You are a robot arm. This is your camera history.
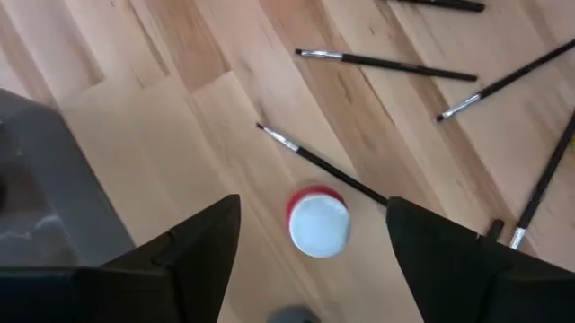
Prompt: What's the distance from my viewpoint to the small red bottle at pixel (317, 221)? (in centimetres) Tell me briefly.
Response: Estimated at 13 cm.

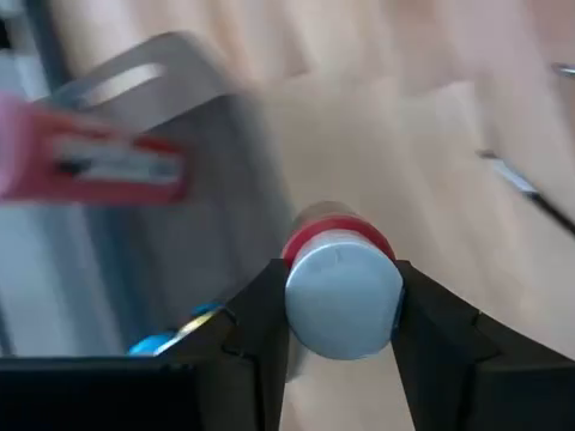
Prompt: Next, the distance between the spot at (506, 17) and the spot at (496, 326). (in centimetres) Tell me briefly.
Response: ~24 cm

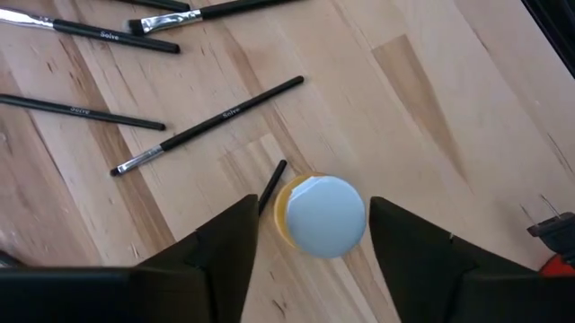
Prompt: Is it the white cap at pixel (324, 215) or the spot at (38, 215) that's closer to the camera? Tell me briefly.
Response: I'd say the white cap at pixel (324, 215).

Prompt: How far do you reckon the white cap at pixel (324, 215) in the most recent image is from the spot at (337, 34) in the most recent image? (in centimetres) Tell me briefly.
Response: Approximately 16 cm.

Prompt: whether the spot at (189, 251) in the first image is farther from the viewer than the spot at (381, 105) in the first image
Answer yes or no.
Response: no

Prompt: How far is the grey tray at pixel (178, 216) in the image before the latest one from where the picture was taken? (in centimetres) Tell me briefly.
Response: Maybe 30 cm.

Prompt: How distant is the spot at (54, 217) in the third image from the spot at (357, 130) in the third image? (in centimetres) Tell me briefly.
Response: It comes to 20 cm.

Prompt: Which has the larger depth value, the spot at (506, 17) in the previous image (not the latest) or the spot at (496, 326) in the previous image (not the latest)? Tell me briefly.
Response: The spot at (506, 17) in the previous image (not the latest) is the more distant one.

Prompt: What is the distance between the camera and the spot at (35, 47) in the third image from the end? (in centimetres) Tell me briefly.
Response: The depth is 23 cm.

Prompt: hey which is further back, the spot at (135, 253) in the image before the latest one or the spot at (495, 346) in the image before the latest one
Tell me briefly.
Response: My answer is the spot at (135, 253) in the image before the latest one.

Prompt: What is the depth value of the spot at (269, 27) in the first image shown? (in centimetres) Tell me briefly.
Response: I'd say 23 cm.

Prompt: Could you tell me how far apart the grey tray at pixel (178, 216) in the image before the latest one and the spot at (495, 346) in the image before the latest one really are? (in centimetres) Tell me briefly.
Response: The distance is about 27 cm.

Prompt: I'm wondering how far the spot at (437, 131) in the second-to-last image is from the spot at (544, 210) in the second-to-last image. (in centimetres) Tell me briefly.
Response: I'd say 8 cm.

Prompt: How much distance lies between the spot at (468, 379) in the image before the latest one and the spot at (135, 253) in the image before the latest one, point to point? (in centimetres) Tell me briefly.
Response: Best guess: 29 cm.

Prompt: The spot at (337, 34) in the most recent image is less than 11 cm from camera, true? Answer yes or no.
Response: no

